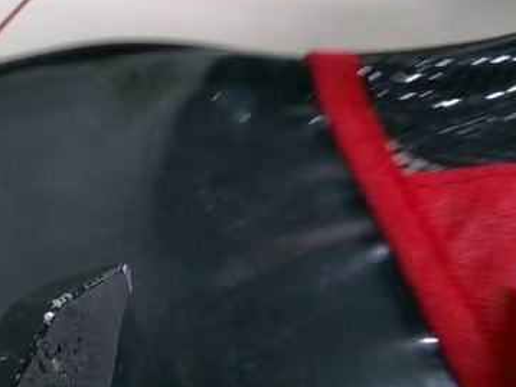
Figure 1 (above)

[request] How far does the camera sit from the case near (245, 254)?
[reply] From the viewpoint of this photo, the case near (245, 254) is 117 millimeters away.
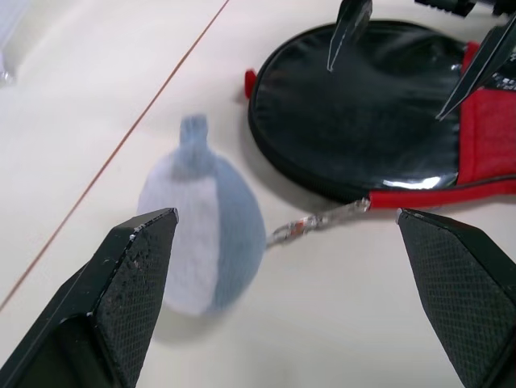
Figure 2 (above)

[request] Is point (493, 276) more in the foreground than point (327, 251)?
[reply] Yes
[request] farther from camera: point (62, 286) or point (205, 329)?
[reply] For point (62, 286) versus point (205, 329), the deeper object is point (205, 329).
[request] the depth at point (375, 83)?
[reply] Measured from the camera, point (375, 83) is 251 millimeters away.
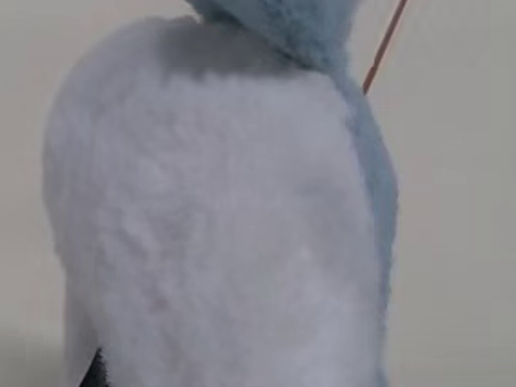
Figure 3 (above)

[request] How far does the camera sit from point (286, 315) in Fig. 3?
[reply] From the lens, point (286, 315) in Fig. 3 is about 63 millimeters away.
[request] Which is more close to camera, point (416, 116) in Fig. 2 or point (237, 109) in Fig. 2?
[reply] Between point (416, 116) in Fig. 2 and point (237, 109) in Fig. 2, the one closer to the camera is point (416, 116) in Fig. 2.
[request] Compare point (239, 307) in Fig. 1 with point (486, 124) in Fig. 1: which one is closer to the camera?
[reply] Between point (239, 307) in Fig. 1 and point (486, 124) in Fig. 1, the one more in the foreground is point (239, 307) in Fig. 1.
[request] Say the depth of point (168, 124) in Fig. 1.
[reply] Point (168, 124) in Fig. 1 has a depth from the camera of 139 millimeters.
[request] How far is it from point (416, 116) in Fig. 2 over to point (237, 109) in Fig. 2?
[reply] The distance of point (416, 116) in Fig. 2 from point (237, 109) in Fig. 2 is about 139 millimeters.
